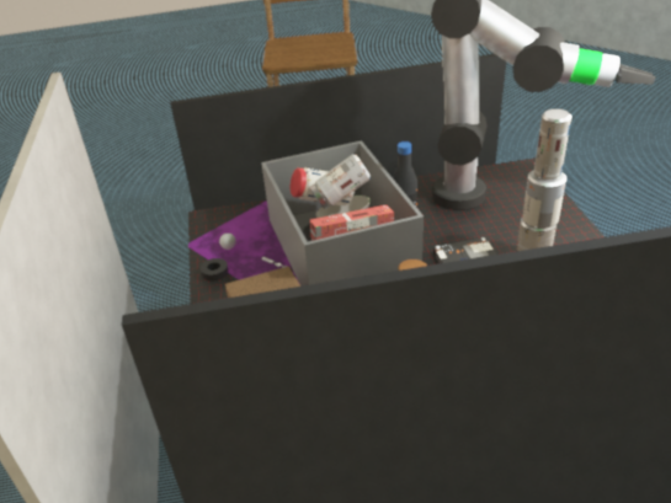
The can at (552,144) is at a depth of 136 centimetres.
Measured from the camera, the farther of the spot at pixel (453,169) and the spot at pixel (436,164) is the spot at pixel (436,164).
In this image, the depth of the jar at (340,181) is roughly 152 centimetres.
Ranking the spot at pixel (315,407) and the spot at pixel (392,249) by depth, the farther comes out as the spot at pixel (392,249).
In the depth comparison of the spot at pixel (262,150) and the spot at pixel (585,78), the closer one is the spot at pixel (585,78).
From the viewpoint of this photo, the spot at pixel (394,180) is 159 centimetres away.
